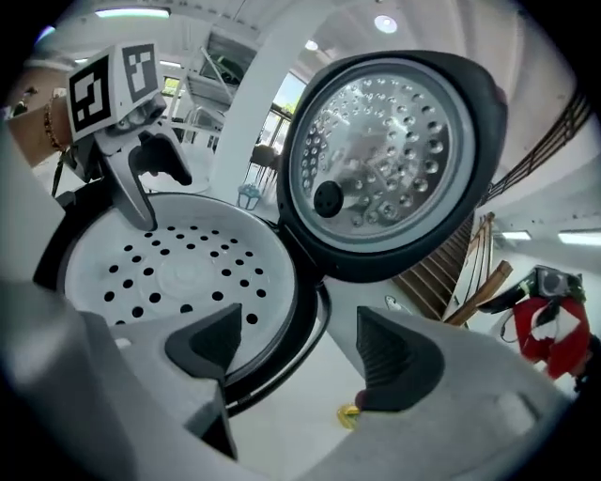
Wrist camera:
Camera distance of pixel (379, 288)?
60.9 inches
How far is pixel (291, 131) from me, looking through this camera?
8.1 inches
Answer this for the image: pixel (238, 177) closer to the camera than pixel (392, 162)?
no
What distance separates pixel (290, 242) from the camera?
8.3 inches
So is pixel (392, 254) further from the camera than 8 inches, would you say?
no
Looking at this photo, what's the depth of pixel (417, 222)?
3.5 inches
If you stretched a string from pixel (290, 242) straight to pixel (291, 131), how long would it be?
7.3 inches
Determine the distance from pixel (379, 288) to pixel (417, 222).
72.6 inches
